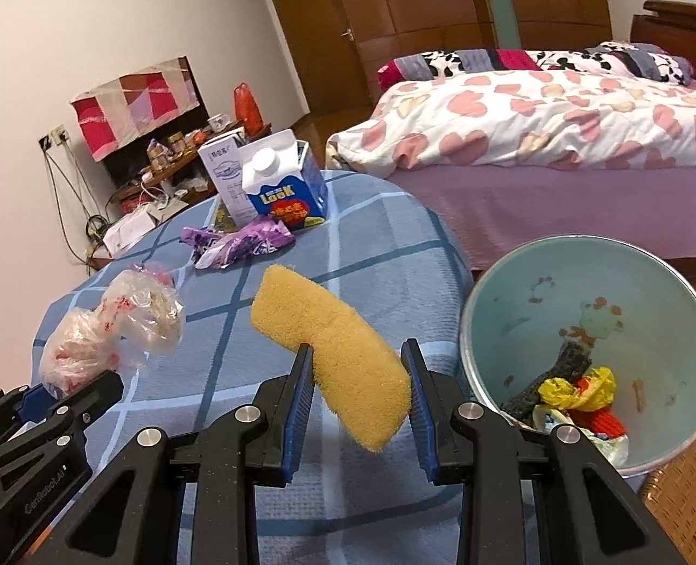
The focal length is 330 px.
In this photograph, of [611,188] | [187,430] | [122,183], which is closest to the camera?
[187,430]

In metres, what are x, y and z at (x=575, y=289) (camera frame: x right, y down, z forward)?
(0.232, 0.009, 0.283)

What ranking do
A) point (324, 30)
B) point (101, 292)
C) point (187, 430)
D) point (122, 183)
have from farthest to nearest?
point (324, 30) → point (122, 183) → point (101, 292) → point (187, 430)

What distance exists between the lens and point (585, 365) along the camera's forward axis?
29.3 centimetres

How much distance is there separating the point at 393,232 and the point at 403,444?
0.198m

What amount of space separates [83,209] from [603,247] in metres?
1.907

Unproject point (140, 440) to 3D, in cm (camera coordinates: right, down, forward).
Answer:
(-5.2, 4.0, 6.5)

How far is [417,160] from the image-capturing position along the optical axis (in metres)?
0.726

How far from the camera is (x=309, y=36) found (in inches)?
121.71

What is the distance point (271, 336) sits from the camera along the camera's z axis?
13.2cm

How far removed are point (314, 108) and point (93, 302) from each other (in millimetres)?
4028

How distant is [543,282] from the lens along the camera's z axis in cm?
28.8

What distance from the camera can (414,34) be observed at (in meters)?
2.460

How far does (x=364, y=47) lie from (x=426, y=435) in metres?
3.508

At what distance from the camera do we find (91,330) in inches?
5.56

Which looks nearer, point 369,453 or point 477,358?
point 369,453

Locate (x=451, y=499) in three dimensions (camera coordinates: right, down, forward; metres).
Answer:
(0.067, 0.144, 0.177)

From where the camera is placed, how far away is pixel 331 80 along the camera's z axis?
343.9 cm

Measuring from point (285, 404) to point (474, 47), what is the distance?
3.420 m

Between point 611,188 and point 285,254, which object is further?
point 611,188

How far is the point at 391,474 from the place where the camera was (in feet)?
0.521

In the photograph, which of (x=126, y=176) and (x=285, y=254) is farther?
(x=126, y=176)
